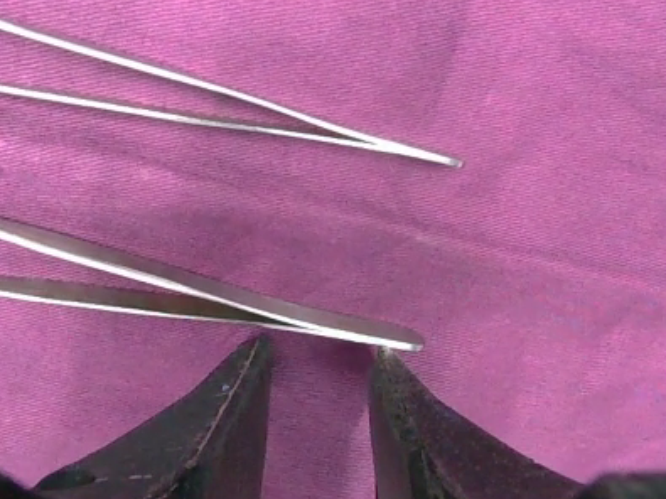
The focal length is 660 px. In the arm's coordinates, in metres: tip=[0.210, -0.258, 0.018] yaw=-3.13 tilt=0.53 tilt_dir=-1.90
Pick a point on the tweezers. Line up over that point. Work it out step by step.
Tweezers: pixel (334, 135)
Where the gripper would land: (315, 358)
Offset right in the image ≈ 0.004 m
Offset up in the image ≈ 0.050 m
Image right, in the arm's axes = (cos(yaw), sin(yaw)) = (cos(-3.13), sin(-3.13)) = (-1.000, -0.012)
Image up, in the arm's axes = (-sin(yaw), cos(yaw)) = (0.012, -1.000)
Move = offset right · image right + offset up · image up = 0.004 · (-1.000, -0.012) + 0.050 · (0.012, -1.000) = (-0.003, -0.050) m
Goal = tip + move = (0.210, -0.258) + (-0.003, -0.050) = (0.207, -0.308) m
Length of the move = √((-0.003)² + (-0.050)²) = 0.050 m
Already lined up (within 0.02 m)? 0.050 ≥ 0.02, so no
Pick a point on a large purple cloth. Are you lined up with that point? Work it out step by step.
Large purple cloth: pixel (634, 284)
Where the gripper would land: (315, 358)
Offset right in the image ≈ 0.077 m
Offset up in the image ≈ 0.013 m
Image right, in the arm's axes = (cos(yaw), sin(yaw)) = (cos(-3.13), sin(-3.13)) = (-1.000, -0.012)
Image up, in the arm's axes = (-sin(yaw), cos(yaw)) = (0.012, -1.000)
Move = offset right · image right + offset up · image up = 0.077 · (-1.000, -0.012) + 0.013 · (0.012, -1.000) = (-0.077, -0.014) m
Goal = tip + move = (0.210, -0.258) + (-0.077, -0.014) = (0.133, -0.272) m
Length of the move = √((-0.077)² + (-0.014)²) = 0.078 m
Lined up (within 0.02 m)? 0.078 ≥ 0.02, so no
